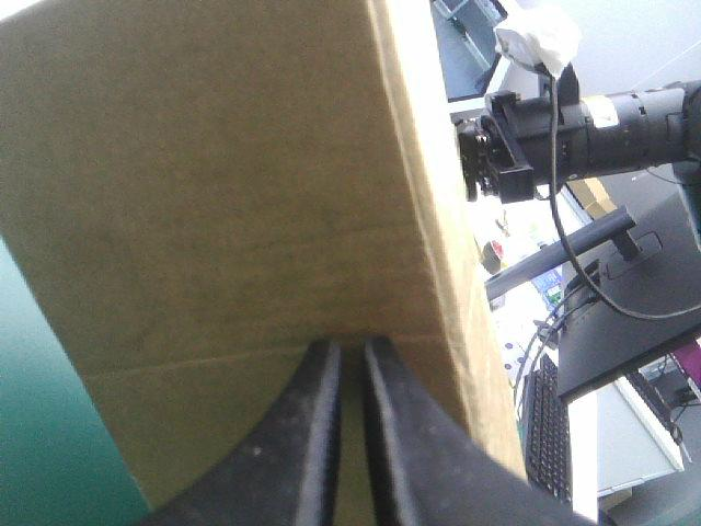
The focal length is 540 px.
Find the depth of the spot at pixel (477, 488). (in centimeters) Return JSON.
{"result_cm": 6.5}
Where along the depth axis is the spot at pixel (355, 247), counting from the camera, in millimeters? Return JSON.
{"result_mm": 109}
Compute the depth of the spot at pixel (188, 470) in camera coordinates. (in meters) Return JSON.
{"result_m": 0.144}
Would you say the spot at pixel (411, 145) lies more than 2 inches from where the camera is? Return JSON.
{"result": true}
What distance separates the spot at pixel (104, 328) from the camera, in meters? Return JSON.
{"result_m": 0.132}
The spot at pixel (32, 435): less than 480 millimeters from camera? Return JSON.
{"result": true}
